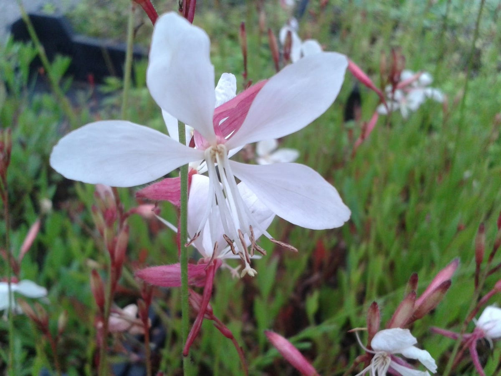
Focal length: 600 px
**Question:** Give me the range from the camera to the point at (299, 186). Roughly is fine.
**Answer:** Estimated at 7 centimetres.

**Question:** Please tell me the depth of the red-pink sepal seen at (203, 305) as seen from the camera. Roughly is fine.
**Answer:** 6 centimetres.

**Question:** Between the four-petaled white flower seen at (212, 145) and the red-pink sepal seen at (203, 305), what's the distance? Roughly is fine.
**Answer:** It comes to 2 centimetres.

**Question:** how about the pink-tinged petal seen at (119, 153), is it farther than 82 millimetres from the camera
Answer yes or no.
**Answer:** no

